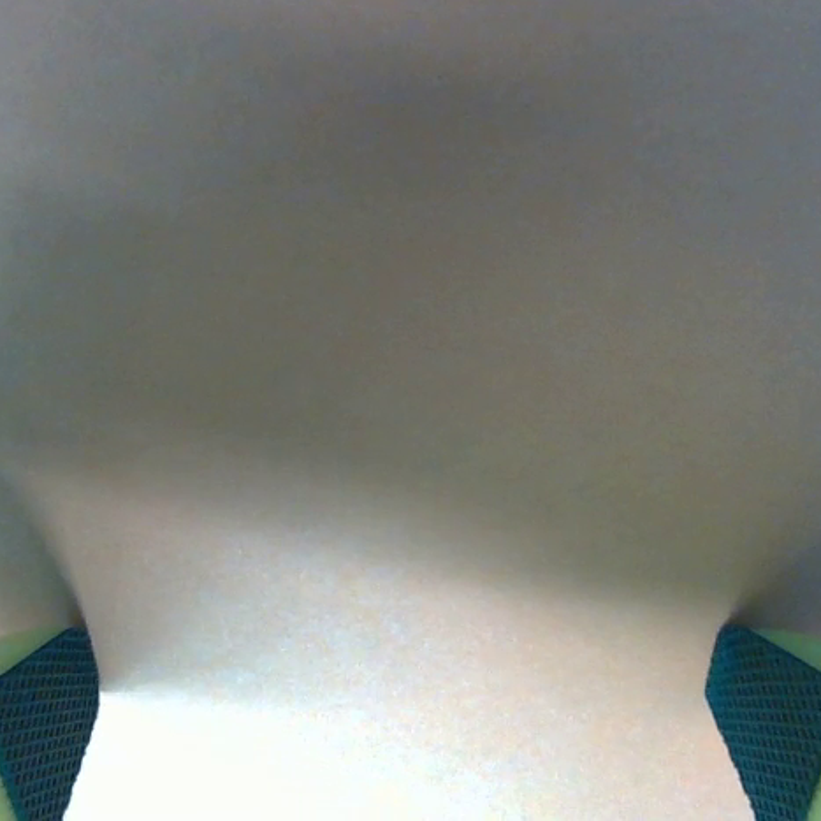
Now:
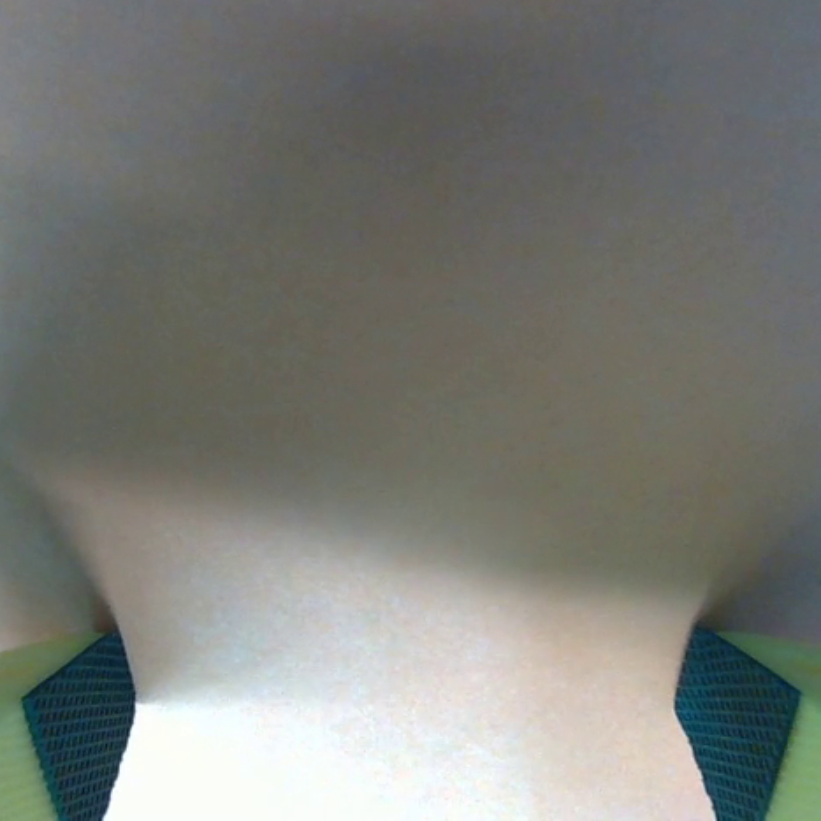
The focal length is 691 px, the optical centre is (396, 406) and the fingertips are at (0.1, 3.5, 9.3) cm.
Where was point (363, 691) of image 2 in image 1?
[358, 685]
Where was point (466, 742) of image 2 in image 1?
[475, 738]
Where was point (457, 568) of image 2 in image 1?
[462, 575]
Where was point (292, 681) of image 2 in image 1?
[278, 673]
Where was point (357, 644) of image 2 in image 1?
[352, 640]
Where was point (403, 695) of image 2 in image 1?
[403, 690]
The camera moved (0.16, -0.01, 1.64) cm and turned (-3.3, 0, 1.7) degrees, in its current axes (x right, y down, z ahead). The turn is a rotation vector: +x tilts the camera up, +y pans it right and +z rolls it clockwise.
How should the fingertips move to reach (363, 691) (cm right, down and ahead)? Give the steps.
Same point in image 1: (358, 685)
Lens distortion: small
With the camera's turn undone = (358, 685) rotated by (3.3, 0, -1.7) degrees = (366, 641)
Shift in y = 641 − 691 = -50 px
Pixels from centre = 641 − 406 = 235 px
Depth = (focal length × move down − pixels from centre × move ahead) ÷ shift = (691 × (-0.01) − 235 × 1.64) ÷ (-50) = (-6.91 − 385.4) ÷ (-50) = -392.31 ÷ (-50) = 7.8 cm
Right of the camera = (x − centre x) × depth ÷ focal length = (363 − 396) × 7.8 ÷ 691 = -0.4 cm
Down from the camera = (y − centre y) × depth ÷ focal length = (691 − 406) × 7.8 ÷ 691 = 3.2 cm
Offset = (right, down, depth) − fingertips = (-0.4, 3.2, 7.8) − (0.1, 3.5, 9.3) = (-0.5, -0.3, -1.5) cm
If I closed now, would that point be between the fingertips? yes
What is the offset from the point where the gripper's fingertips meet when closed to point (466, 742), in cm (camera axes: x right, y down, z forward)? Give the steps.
Same point in image 1: (475, 738)
Lens distortion: small
With the camera's turn undone = (475, 738) rotated by (3.3, 0, -1.7) degrees = (482, 688)
Shift in y = 688 − 742 = -54 px
Pixels from centre = 688 − 406 = 282 px
Depth = (focal length × move down − pixels from centre × move ahead) ÷ shift = (691 × (-0.01) − 282 × 1.64) ÷ (-54) = (-6.91 − 462.48) ÷ (-54) = -469.39 ÷ (-54) = 8.7 cm
Right of the camera = (x − centre x) × depth ÷ focal length = (466 − 396) × 8.7 ÷ 691 = 0.9 cm
Down from the camera = (y − centre y) × depth ÷ focal length = (742 − 406) × 8.7 ÷ 691 = 4.2 cm
Offset = (right, down, depth) − fingertips = (0.9, 4.2, 8.7) − (0.1, 3.5, 9.3) = (0.8, 0.7, -0.6) cm
If I closed now, would that point be between the fingertips? yes
